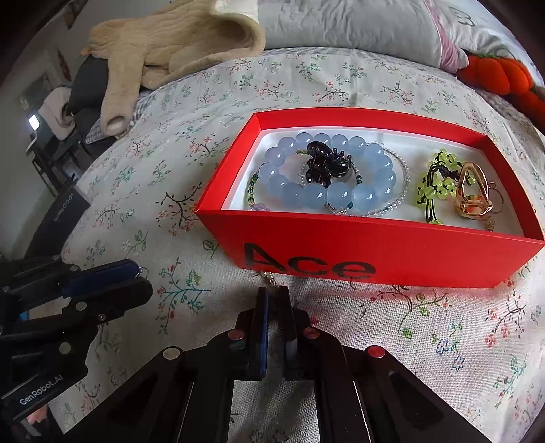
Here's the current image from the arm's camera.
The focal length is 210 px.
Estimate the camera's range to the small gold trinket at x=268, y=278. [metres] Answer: approx. 0.125 m
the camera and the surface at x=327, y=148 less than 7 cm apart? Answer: no
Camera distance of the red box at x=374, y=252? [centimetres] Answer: approx. 7.8 cm
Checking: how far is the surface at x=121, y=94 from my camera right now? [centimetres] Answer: approx. 47.8 cm
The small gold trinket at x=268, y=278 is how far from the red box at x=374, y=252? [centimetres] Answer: approx. 6.6 cm
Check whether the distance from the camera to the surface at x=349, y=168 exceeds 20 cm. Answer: no
